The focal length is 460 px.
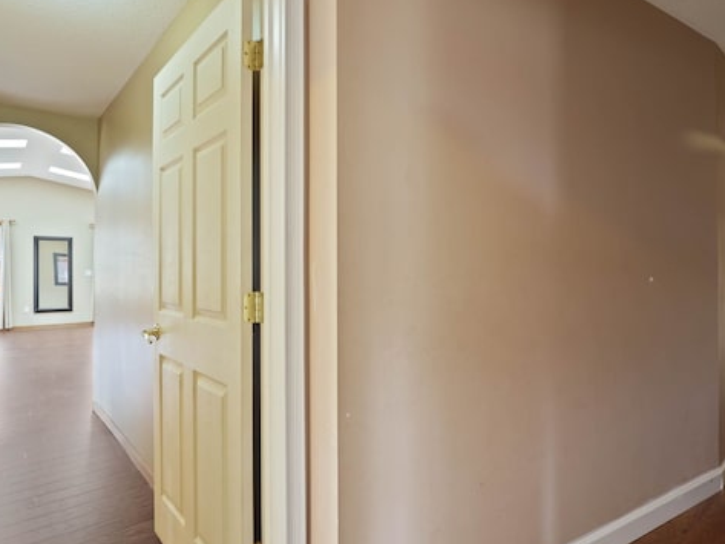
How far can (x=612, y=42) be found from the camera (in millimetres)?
1988

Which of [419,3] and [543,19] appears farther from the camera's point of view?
[543,19]

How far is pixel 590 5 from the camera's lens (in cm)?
190

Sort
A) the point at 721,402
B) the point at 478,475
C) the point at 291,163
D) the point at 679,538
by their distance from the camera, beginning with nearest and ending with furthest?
the point at 291,163 → the point at 478,475 → the point at 679,538 → the point at 721,402

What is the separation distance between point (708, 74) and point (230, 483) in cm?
306

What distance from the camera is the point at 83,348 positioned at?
699cm

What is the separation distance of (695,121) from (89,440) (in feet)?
13.9

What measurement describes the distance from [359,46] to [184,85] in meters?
0.86

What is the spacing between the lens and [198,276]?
1632mm

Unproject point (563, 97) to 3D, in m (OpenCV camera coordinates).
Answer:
(0.78, -0.68, 1.79)

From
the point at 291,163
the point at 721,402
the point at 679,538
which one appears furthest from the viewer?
the point at 721,402

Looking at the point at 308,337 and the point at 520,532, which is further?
the point at 520,532

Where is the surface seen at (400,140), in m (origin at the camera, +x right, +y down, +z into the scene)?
(0.11, -0.39, 1.36)

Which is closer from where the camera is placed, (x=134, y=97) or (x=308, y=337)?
(x=308, y=337)

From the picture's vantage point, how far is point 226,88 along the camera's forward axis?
1481 millimetres

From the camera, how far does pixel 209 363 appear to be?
1.56 metres

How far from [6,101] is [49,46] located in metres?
1.14

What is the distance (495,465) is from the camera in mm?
1590

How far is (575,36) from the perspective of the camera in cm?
184

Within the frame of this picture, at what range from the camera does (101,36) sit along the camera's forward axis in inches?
99.2

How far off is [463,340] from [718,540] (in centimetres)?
169

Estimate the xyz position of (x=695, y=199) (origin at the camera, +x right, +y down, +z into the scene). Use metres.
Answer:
(1.73, -0.38, 2.42)

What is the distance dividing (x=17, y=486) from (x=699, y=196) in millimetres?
4031
